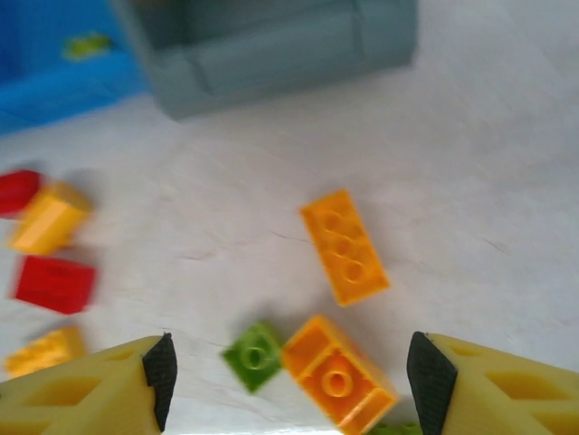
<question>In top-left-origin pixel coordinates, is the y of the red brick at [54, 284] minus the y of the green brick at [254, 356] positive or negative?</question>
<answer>negative</answer>
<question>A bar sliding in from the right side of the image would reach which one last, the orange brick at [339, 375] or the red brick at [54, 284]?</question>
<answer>the red brick</answer>
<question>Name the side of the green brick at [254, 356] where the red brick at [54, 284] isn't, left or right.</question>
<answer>right</answer>
